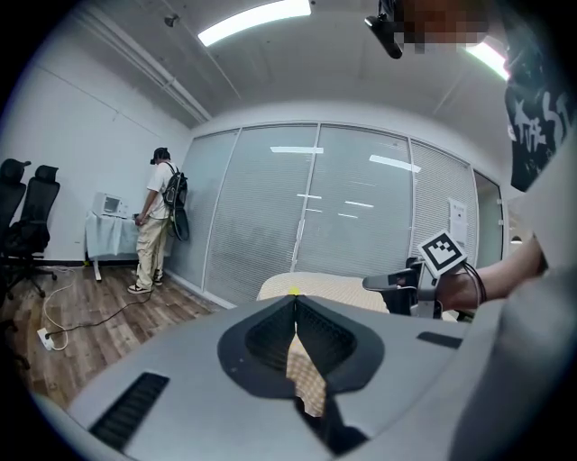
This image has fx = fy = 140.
Need depth of the spot at column 264, row 162 from the camera. Measure in feet.
Answer:
4.9 ft
For the spot at column 395, row 217 and the spot at column 306, row 275, which is farther from the camera?
Answer:
the spot at column 395, row 217
what's the real distance the spot at column 306, row 275 to the spot at column 343, row 118
Measure in feet.
Answer:
6.0 ft
